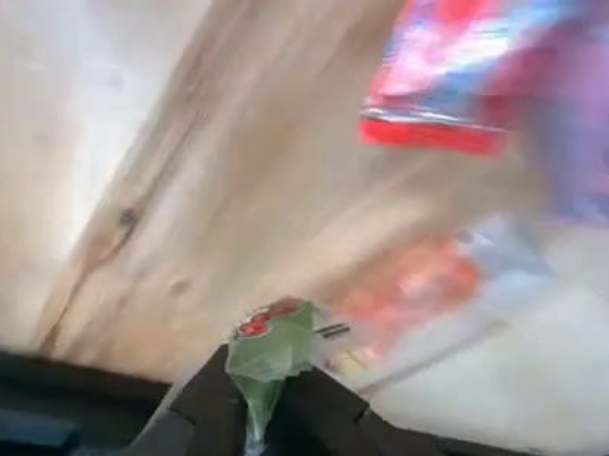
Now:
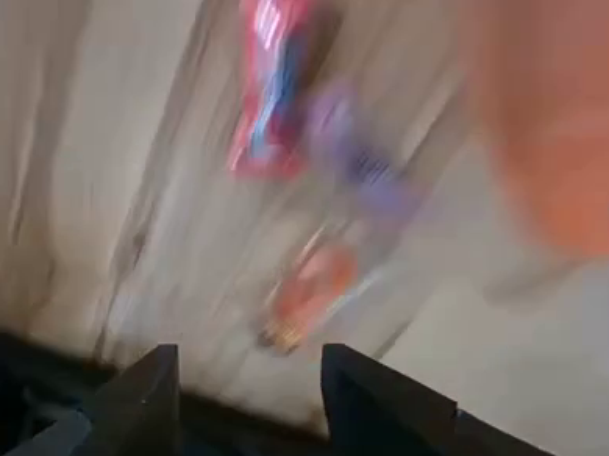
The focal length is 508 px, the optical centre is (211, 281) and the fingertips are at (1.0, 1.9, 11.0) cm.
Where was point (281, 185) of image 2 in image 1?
[410, 156]
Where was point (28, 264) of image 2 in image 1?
out of view
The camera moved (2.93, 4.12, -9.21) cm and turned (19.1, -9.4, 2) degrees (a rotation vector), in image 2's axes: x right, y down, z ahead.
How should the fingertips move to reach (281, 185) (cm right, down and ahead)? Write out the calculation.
Match in image 1: (410, 156)
Lens distortion: small
With the camera's turn undone = (410, 156) rotated by (-19.1, 9.4, -2) degrees = (505, 316)
Disparity in x = 505 - 281 = 224 px
Pixels from centre = 505 - 211 = 294 px
Depth = (focal length × move right - pixels from centre × move ahead) / disparity = (508 × 2.93 - 294 × (-9.21)) / 224 = (1488.44 - (-2707.74)) / 224 = 4196.18 / 224 = 18.7 cm
Right of the camera = (x - centre x) × depth / focal length = (281 - 211) × 18.7 / 508 = 2.6 cm
Down from the camera = (y - centre y) × depth / focal length = (185 - 281) × 18.7 / 508 = -3.5 cm
Offset = (right, down, depth) - fingertips = (2.6, -3.5, 18.7) - (1.0, 1.9, 11.0) = (1.6, -5.4, 7.7) cm
If I closed now, would that point be between the fingertips? no
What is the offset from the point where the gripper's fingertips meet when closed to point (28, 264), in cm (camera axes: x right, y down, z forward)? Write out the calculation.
Match in image 1: out of view, so can't triangulate
Depth ≈ 22.2 cm
Right of the camera = (x - centre x) × depth / focal length = (28 - 211) × 22.2 / 508 = -8.0 cm
Down from the camera = (y - centre y) × depth / focal length = (264 - 281) × 22.2 / 508 = -0.7 cm
Offset = (right, down, depth) - fingertips = (-8.0, -0.7, 22.2) - (1.0, 1.9, 11.0) = (-9.0, -2.6, 11.2) cm
If I closed now, would that point be between the fingertips? no
